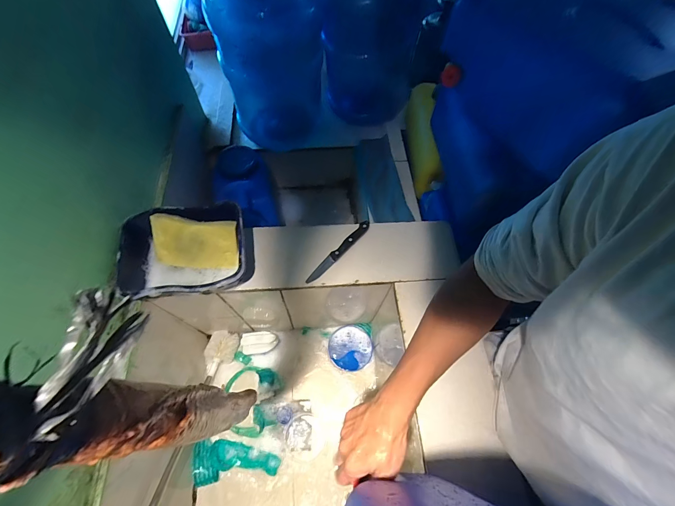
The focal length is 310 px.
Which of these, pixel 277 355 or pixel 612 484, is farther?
pixel 277 355

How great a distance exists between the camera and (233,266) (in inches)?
22.77

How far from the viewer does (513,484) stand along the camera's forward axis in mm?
422

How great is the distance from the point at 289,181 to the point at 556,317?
3.183 feet

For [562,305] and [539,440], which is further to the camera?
[539,440]

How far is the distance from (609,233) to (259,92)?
81.8 cm

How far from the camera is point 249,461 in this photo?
0.76 meters

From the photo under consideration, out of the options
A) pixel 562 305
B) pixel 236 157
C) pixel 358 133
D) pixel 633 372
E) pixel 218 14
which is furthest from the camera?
pixel 358 133

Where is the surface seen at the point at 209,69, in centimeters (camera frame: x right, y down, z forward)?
(-45.8, -65.7, 110.3)

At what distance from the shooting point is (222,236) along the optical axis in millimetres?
530

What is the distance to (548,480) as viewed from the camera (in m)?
0.34

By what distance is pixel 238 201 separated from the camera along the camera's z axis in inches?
30.10

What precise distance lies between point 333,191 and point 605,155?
3.066ft

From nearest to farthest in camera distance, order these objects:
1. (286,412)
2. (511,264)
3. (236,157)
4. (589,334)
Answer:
1. (589,334)
2. (511,264)
3. (286,412)
4. (236,157)

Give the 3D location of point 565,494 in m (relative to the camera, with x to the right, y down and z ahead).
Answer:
(0.231, 0.245, 0.312)

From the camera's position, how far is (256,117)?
0.88 metres

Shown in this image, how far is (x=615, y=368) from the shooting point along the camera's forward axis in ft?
0.70

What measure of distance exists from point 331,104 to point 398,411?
37.23 inches

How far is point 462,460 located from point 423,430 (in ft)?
0.22

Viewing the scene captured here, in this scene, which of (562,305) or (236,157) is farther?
(236,157)

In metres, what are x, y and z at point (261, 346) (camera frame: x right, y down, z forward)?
(-0.208, 0.257, 0.848)

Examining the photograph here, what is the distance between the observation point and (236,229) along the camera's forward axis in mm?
531

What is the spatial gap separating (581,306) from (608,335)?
3.0cm
